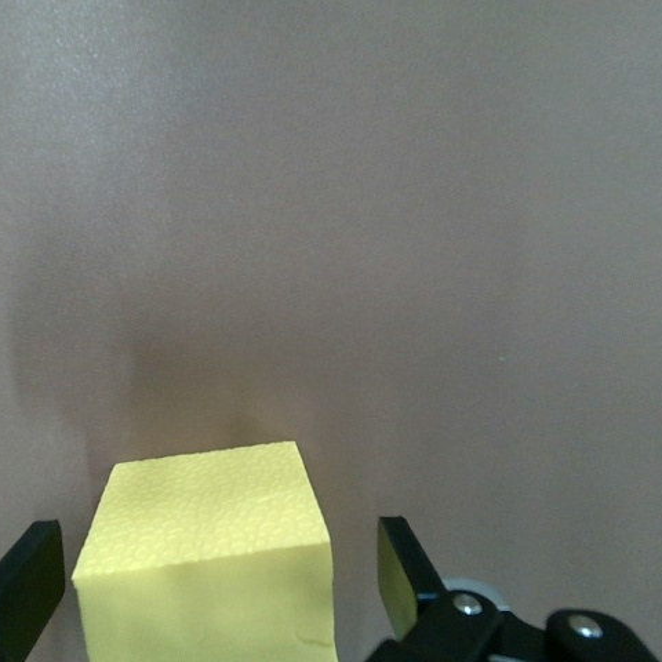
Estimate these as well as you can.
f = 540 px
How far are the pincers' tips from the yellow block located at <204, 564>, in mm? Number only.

50

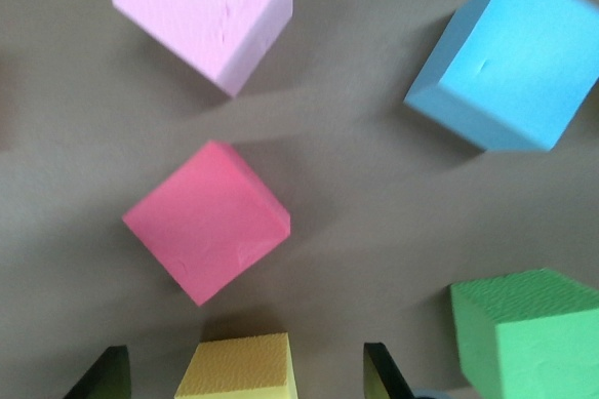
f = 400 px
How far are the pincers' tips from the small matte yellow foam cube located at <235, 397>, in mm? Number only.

58

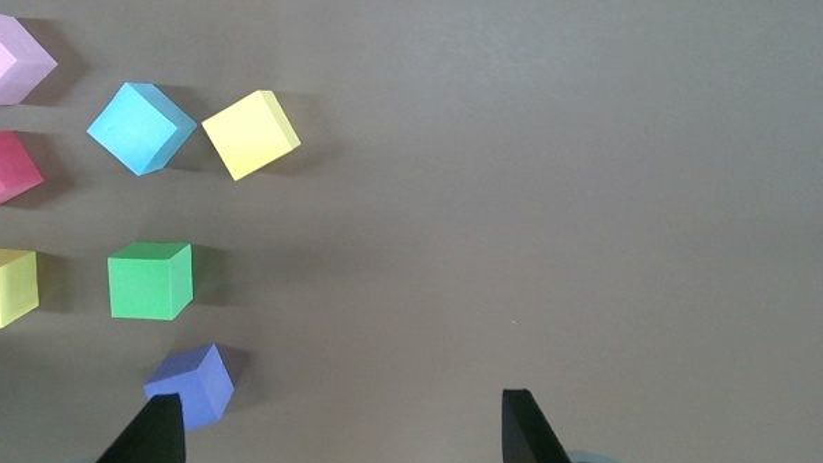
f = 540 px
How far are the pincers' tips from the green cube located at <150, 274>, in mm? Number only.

406

